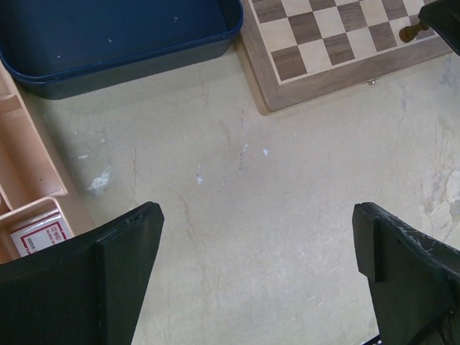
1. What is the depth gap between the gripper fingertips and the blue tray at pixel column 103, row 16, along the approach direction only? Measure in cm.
22.0 centimetres.
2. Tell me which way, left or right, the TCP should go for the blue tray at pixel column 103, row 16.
Left.
